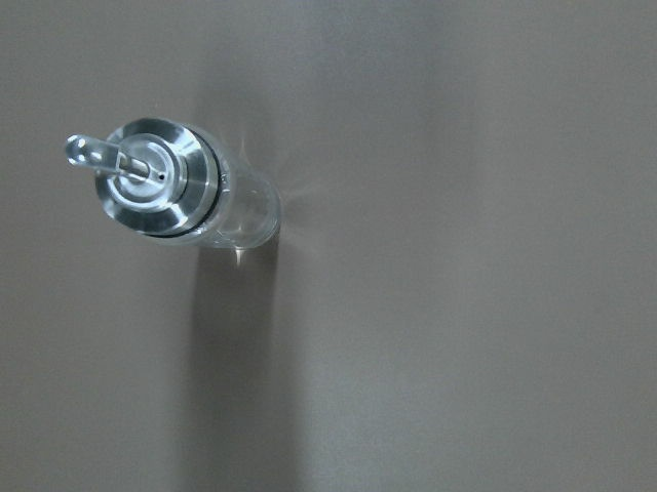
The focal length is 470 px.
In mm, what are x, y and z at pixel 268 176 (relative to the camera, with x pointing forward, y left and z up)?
(370, 48, 53)

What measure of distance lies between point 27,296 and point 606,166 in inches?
18.16

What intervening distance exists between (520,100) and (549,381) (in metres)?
0.21

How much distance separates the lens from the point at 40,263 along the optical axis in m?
0.38

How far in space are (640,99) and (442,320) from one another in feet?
0.73

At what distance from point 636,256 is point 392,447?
0.771ft

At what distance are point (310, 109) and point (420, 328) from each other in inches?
7.46

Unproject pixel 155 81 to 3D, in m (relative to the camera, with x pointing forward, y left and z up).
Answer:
(0.373, 0.137, 0.129)

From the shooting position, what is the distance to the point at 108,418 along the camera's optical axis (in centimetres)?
37.4

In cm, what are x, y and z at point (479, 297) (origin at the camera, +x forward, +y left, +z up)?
(36.2, -11.5, -4.1)

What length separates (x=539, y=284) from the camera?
14.19 inches

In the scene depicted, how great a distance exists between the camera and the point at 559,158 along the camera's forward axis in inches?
14.17

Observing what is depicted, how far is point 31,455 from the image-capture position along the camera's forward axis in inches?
14.81

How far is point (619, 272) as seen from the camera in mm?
358

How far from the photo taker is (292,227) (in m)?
0.37

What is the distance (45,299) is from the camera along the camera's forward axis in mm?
376

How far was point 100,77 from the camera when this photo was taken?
37.5cm

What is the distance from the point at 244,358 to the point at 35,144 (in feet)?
0.78
